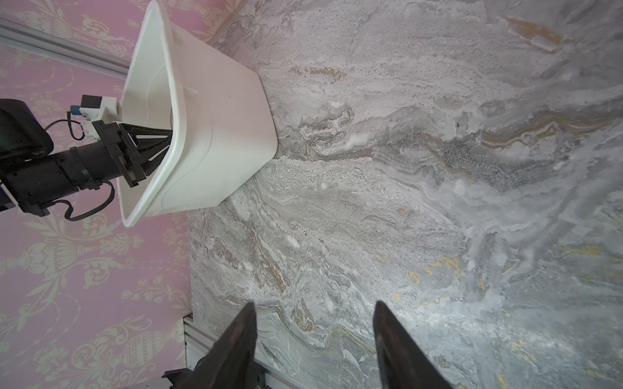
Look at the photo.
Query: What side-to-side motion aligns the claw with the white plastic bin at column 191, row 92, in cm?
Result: The left/right gap between the gripper fingers and the white plastic bin at column 191, row 92 measures 15.2 cm left.
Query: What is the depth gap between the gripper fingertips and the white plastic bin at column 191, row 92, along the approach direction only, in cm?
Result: Moving straight along its axis, the tool tip reaches the level of the white plastic bin at column 191, row 92 after 24.2 cm.
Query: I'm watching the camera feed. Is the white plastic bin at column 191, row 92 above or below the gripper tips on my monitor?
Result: The white plastic bin at column 191, row 92 appears above the gripper tips in the image.
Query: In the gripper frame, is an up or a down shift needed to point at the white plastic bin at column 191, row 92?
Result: To aim directly at the white plastic bin at column 191, row 92, the end effector must shift, in its own frame, up.
